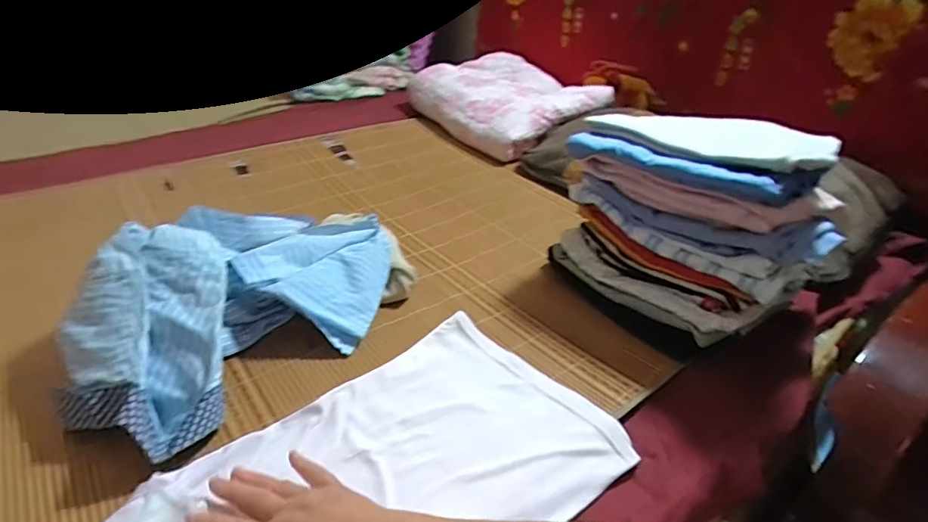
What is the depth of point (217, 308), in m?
0.55
